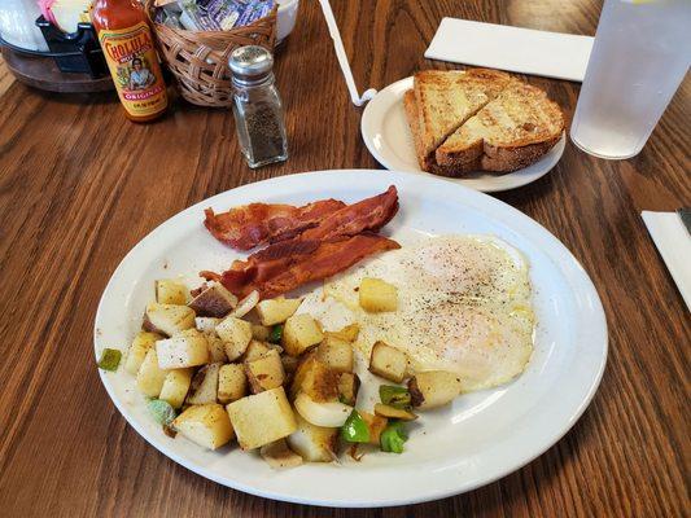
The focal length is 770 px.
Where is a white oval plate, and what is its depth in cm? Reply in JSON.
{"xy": [441, 434], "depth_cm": 46.3}
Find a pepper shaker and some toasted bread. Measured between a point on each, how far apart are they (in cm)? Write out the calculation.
Pepper shaker: at (257, 106), depth ≈ 60.7 cm
Toasted bread: at (504, 132), depth ≈ 61.2 cm
Gap in the image plane ≈ 19.7 cm
Depth gap = 61.2 - 60.7 = 0.5 cm
Distance = √(gap in the image plane² + depth gap²) = √(19.7² + 0.5²) = 19.7 cm
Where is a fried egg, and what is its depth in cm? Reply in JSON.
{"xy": [444, 306], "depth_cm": 52.5}
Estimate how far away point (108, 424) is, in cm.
47.3
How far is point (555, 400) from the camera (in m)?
0.454
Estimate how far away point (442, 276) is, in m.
0.543
